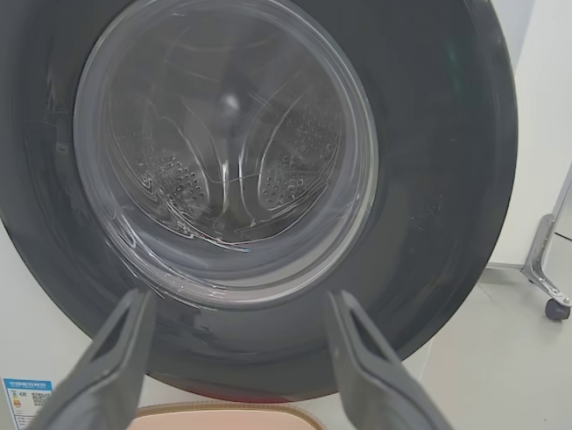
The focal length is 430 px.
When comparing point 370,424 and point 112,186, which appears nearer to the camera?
point 370,424

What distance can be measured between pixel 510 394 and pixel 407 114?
0.745 metres

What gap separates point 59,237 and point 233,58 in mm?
261

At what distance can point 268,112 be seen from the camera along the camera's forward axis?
1.546ft

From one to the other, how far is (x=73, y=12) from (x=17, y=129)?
0.124 m

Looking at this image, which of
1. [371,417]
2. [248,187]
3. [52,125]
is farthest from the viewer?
[248,187]

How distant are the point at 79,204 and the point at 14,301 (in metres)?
0.162

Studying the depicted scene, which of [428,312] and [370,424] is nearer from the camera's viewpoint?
[370,424]

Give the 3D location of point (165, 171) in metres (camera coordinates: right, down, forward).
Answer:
(-0.140, -0.050, 0.497)

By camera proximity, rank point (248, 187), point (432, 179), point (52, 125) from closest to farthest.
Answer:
point (432, 179) → point (52, 125) → point (248, 187)

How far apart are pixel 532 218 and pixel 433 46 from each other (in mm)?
1041

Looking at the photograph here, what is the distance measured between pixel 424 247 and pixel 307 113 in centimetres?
19.8

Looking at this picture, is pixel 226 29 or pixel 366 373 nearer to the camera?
pixel 366 373

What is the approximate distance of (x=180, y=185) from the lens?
50.3 cm

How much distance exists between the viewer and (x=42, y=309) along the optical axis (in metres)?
0.494

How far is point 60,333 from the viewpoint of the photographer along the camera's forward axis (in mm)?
506

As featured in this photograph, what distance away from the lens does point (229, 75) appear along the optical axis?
455 millimetres

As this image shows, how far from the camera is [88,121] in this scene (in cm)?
44.8

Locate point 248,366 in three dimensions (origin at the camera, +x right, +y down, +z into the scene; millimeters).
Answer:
(-36, 146, 402)

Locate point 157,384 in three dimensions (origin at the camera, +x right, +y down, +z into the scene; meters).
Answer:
(-0.168, 0.222, 0.532)

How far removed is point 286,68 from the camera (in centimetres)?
44.5

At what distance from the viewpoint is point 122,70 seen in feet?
1.422

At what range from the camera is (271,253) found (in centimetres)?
50.8
